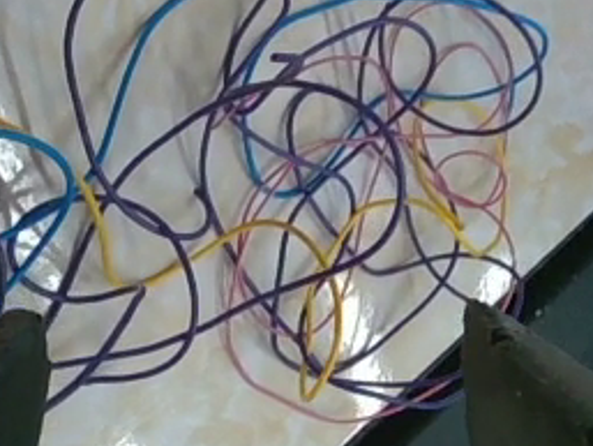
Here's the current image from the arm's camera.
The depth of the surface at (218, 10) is 25.0 centimeters.
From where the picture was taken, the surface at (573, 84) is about 38.8 centimeters away.
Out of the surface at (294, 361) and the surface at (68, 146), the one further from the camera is the surface at (294, 361).
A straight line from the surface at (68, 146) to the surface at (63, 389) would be 6.3 centimeters long.
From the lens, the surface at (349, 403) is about 31.7 centimeters away.
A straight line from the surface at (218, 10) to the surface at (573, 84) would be 19.6 centimeters long.
